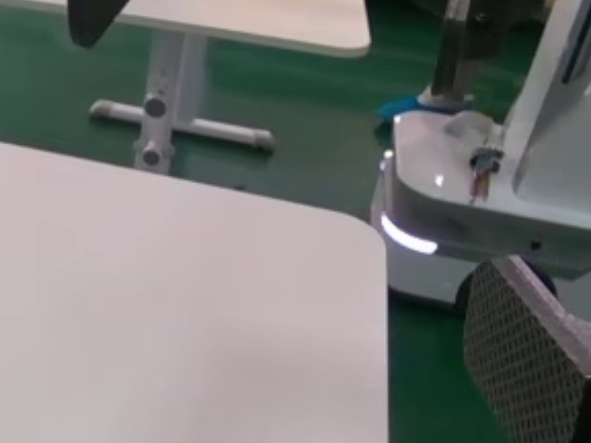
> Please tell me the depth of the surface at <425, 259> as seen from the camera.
2.16 metres
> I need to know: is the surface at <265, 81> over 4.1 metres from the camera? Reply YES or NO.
NO
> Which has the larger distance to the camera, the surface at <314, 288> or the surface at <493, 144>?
the surface at <493, 144>
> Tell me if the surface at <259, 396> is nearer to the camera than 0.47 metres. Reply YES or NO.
NO
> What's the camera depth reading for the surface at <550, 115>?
2.00 metres
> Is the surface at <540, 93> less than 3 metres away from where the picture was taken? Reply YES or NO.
YES
